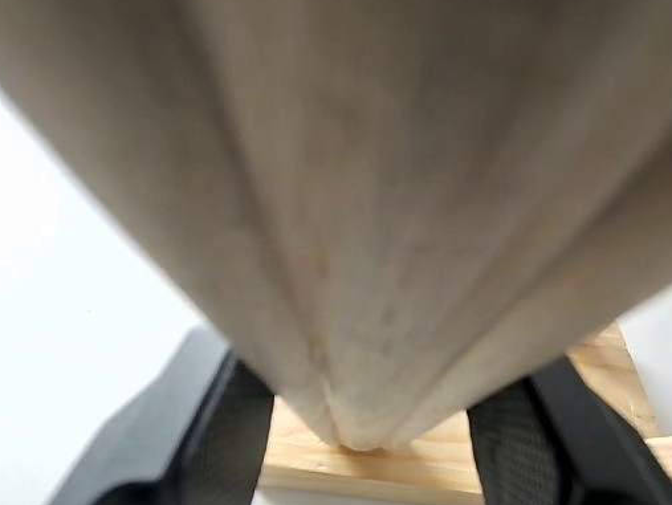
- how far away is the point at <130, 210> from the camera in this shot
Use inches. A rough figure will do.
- 2 inches.
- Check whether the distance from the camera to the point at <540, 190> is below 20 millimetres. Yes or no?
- No.
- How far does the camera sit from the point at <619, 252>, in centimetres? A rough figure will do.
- 4 centimetres.
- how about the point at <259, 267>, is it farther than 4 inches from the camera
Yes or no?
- No.
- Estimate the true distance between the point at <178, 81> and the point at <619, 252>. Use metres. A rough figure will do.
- 0.05 metres.
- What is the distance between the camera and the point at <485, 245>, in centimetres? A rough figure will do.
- 4 centimetres.
